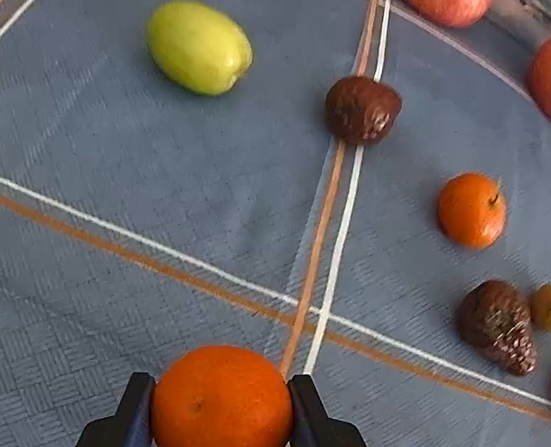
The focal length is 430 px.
**depth from camera for the spot at (280, 256)
I need it in m. Answer in a sentence.**
It's about 0.173 meters away.

**depth from camera for the spot at (197, 21)
I need it in m. Answer in a sentence.**
It's about 0.169 meters away.

**depth from camera for the spot at (456, 101)
I need it in m. Answer in a sentence.**
It's about 0.243 meters away.

**depth from camera for the spot at (437, 217)
I need it in m. Answer in a sentence.**
It's about 0.207 meters away.

**depth from camera for the spot at (123, 64)
I need it in m. Answer in a sentence.**
It's about 0.187 meters away.

**depth from camera for the spot at (83, 368)
I need it in m. Answer in a sentence.**
It's about 0.134 meters away.

**Estimate the true distance between the spot at (456, 101) and the spot at (123, 64). I need it in m. Tell me briefly.**
Looks like 0.194 meters.

